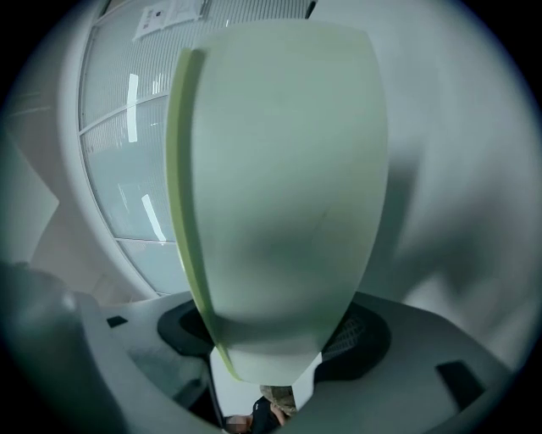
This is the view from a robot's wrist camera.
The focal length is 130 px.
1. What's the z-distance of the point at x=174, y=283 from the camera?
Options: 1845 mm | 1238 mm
1238 mm
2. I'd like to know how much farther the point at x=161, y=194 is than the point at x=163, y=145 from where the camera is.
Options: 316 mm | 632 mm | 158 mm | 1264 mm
158 mm
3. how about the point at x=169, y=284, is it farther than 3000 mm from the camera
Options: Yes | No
No
